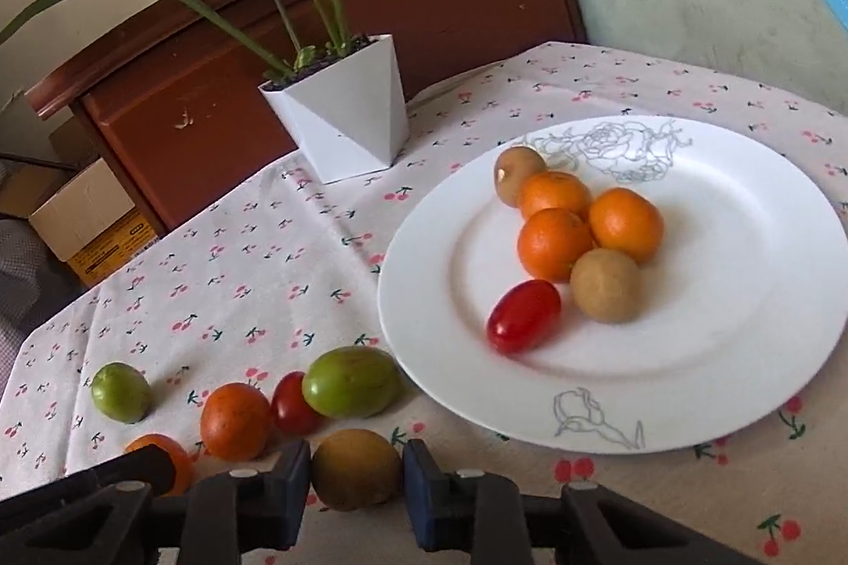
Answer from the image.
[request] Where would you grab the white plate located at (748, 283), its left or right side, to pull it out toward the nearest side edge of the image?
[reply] right
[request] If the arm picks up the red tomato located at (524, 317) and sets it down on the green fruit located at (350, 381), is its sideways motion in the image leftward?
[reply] yes
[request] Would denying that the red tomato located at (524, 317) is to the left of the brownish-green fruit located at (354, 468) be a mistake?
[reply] no
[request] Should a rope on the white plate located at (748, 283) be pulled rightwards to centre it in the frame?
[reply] no
